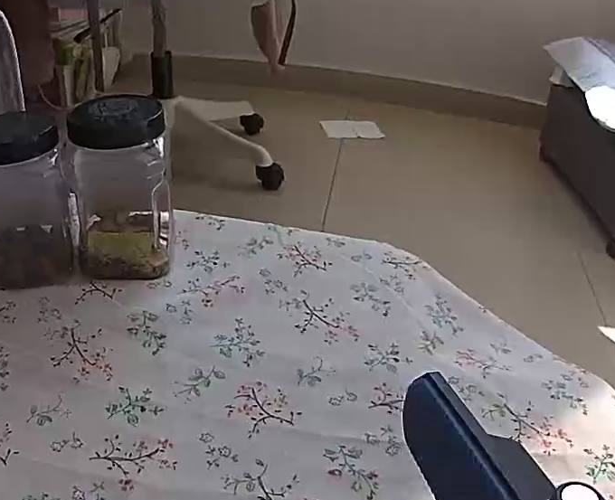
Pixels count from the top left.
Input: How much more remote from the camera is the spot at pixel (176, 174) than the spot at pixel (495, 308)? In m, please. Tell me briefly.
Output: Just about 0.295 m.
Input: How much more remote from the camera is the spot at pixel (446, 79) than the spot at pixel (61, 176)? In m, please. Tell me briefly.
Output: Just about 1.316 m.
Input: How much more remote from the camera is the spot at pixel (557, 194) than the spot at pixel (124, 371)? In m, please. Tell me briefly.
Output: Just about 0.954 m.
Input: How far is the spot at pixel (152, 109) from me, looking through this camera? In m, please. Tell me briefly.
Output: Close to 0.488 m.
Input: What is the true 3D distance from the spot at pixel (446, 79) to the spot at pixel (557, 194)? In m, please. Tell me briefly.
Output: Roughly 0.619 m in a straight line.
